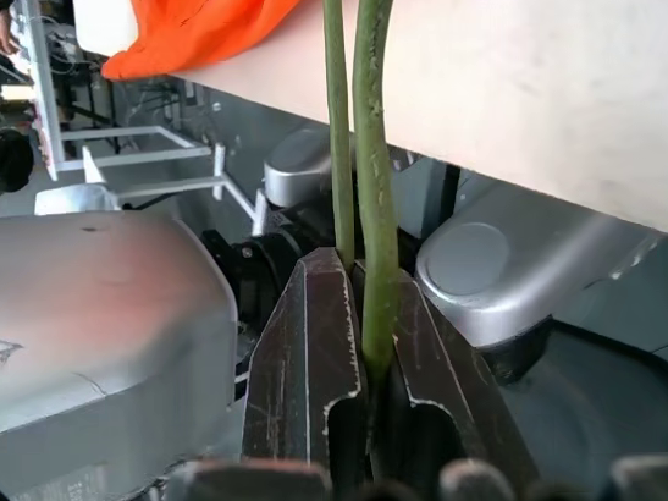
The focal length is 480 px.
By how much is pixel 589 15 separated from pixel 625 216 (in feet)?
0.18

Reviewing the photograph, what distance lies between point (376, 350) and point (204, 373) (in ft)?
0.79

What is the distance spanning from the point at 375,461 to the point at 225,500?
28mm

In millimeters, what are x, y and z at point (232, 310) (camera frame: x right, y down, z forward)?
(-62, 37, 293)

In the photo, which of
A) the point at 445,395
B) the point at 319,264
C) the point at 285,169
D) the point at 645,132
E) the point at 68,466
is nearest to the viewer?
the point at 445,395

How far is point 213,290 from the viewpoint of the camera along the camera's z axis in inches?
11.46

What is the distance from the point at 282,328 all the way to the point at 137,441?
9.03 inches

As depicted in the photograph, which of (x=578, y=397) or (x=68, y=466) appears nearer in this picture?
(x=68, y=466)

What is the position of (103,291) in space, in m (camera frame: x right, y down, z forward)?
(-0.129, 0.023, 0.265)

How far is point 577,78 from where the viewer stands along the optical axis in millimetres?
134

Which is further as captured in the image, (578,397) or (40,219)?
(578,397)

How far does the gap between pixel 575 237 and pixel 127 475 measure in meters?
0.30

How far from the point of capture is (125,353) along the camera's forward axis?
9.56 inches

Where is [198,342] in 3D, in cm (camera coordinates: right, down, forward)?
(-7.8, 5.2, 27.3)

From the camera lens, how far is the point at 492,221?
0.34m

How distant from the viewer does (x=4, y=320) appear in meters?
0.23

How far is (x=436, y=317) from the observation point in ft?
0.23

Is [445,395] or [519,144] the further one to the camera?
[519,144]

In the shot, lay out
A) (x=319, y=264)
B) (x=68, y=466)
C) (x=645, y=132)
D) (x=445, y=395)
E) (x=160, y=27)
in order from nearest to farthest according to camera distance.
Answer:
(x=445, y=395), (x=319, y=264), (x=645, y=132), (x=68, y=466), (x=160, y=27)

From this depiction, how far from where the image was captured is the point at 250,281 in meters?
0.34

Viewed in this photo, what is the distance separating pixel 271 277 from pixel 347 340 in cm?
28.8

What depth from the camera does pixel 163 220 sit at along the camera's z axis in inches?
13.71

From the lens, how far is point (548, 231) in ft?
1.03
